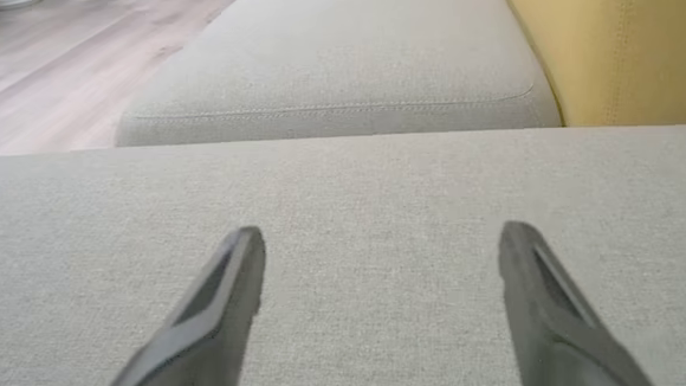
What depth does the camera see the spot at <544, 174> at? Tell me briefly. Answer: It's roughly 41.0 cm from the lens.
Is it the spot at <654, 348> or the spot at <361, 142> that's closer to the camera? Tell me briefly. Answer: The nearer one is the spot at <654, 348>.
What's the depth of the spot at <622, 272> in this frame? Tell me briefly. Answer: 30.9 cm, roughly.
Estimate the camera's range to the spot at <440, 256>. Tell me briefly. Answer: I'd say 33.6 cm.
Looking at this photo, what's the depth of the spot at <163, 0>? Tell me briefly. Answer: The depth is 308.1 cm.
